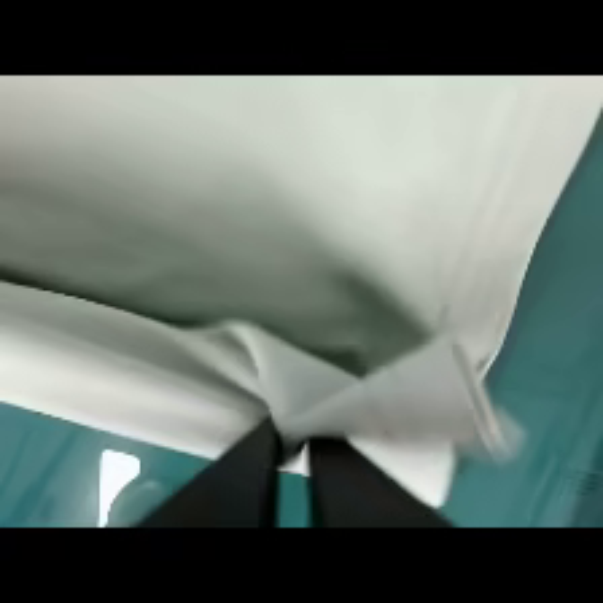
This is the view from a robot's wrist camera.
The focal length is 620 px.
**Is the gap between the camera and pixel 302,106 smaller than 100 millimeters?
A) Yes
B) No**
B

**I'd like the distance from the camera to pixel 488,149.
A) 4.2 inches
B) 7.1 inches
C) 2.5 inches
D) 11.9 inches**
B

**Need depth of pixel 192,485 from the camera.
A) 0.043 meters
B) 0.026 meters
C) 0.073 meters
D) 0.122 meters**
D

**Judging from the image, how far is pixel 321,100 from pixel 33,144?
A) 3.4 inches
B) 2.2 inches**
A

